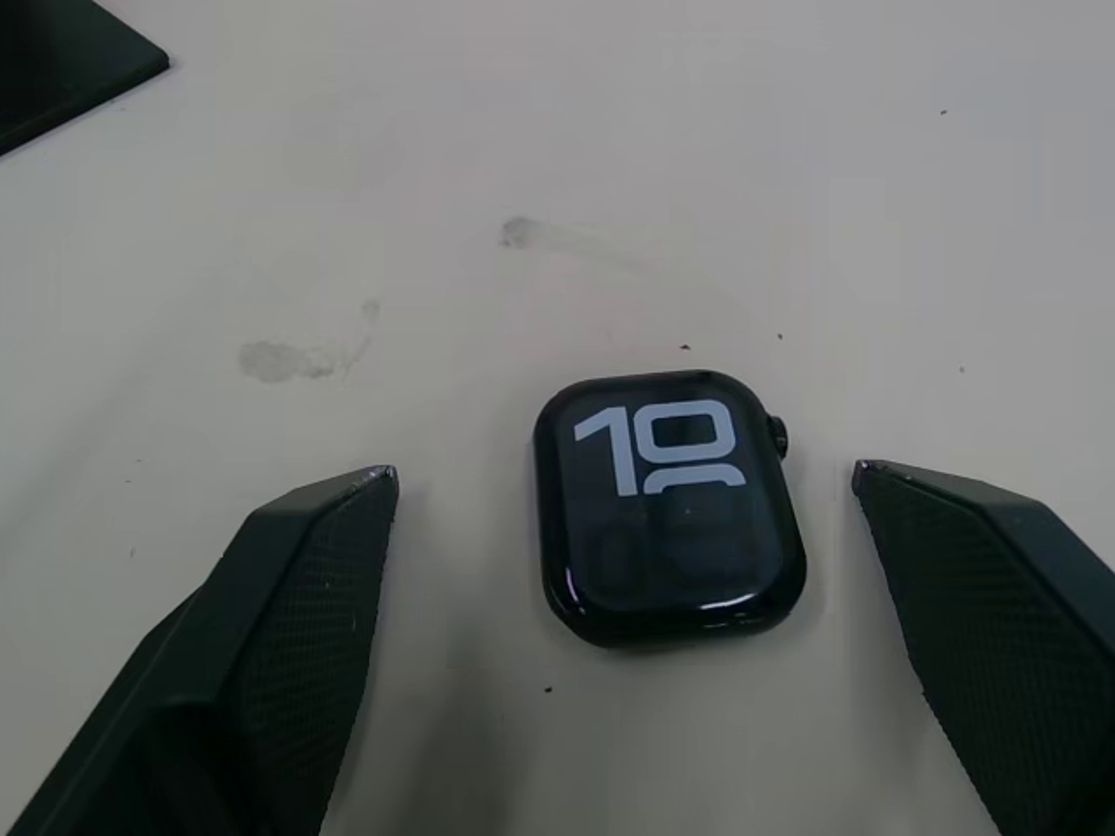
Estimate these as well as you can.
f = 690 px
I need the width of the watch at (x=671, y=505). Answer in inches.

Somewhere near 1.4 inches.

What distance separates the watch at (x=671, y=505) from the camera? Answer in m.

About 0.093 meters from the camera.

